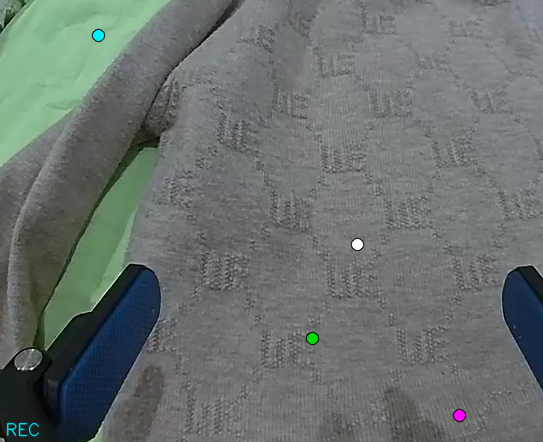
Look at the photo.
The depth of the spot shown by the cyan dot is 0.327 meters.
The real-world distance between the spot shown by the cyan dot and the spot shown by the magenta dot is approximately 0.375 meters.
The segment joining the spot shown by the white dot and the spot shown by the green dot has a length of 0.052 meters.
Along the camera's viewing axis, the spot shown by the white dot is 0.210 meters out.
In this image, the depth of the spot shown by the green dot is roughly 0.192 meters.
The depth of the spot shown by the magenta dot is 0.161 meters.
